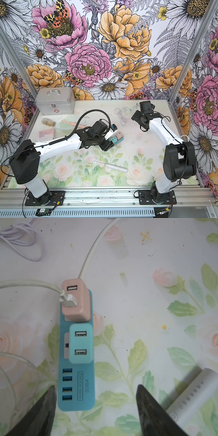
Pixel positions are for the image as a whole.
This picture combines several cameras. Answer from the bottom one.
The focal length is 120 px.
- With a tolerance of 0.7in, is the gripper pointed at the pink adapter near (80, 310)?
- No.
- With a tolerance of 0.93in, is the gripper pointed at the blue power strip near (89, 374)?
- No.
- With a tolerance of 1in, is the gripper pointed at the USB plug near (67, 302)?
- No.
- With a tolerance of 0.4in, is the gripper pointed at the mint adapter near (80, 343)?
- No.
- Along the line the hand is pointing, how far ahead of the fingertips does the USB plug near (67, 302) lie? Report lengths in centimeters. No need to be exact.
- Around 6cm.
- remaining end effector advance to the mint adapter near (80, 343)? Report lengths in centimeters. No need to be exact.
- Around 5cm.
